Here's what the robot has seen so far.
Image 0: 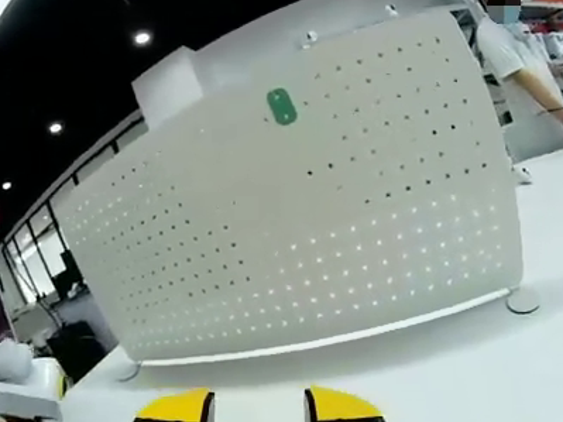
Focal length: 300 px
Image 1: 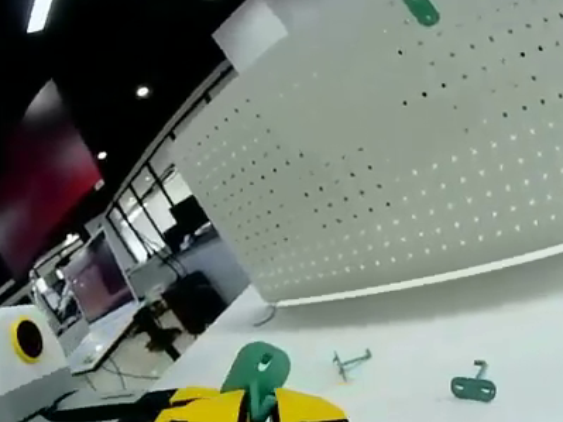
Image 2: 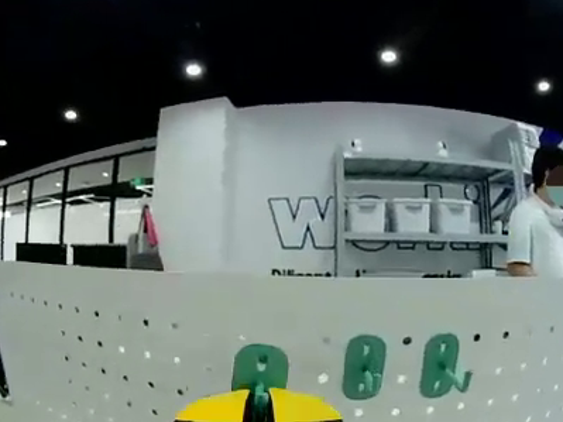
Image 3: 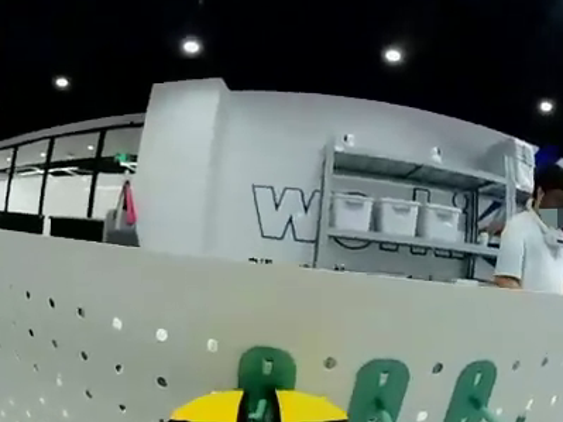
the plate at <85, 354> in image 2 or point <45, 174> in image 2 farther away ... point <45, 174> in image 2
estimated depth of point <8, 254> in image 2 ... 3586mm
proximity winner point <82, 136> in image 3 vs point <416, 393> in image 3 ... point <416, 393> in image 3
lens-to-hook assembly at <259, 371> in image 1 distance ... 110mm
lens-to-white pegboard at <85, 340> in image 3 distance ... 123mm
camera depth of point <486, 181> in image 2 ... 2316mm
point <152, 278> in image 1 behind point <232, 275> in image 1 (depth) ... 2322mm
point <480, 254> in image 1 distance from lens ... 312mm
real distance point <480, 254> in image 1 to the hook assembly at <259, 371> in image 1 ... 330mm
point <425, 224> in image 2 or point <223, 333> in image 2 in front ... point <223, 333> in image 2
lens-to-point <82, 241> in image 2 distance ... 3399mm
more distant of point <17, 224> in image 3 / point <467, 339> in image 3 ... point <17, 224> in image 3
